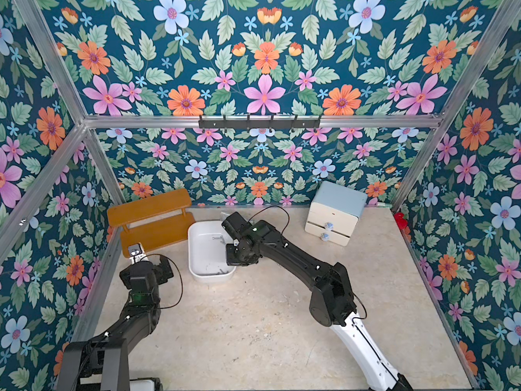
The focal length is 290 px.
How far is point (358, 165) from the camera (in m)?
1.112
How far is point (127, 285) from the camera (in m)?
0.833
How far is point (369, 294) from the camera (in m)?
0.972
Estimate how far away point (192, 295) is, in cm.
97.7
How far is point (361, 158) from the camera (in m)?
1.085
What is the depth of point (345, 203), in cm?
101.9
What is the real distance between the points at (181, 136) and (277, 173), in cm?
39.1
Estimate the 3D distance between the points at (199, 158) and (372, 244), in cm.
73.8
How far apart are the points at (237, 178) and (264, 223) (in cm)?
45.5
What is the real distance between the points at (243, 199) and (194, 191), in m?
0.216
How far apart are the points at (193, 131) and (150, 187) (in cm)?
33.0
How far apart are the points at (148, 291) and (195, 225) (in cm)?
41.0
